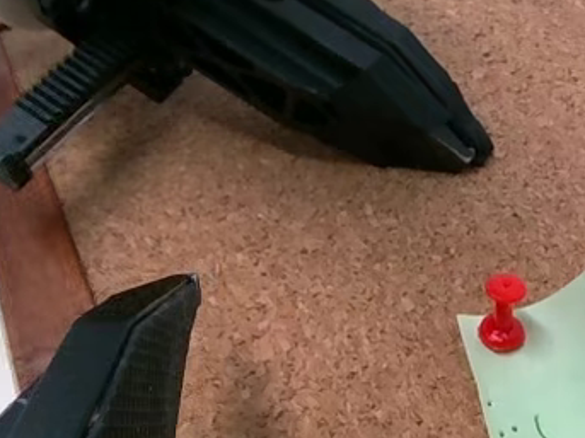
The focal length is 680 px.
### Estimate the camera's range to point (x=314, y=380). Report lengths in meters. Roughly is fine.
0.12 meters.

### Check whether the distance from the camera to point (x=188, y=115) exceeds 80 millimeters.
Yes.

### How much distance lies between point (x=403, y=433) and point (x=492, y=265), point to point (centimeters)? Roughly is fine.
4 centimeters.

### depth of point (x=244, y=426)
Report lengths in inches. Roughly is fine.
4 inches.

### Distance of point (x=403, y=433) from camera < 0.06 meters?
No.

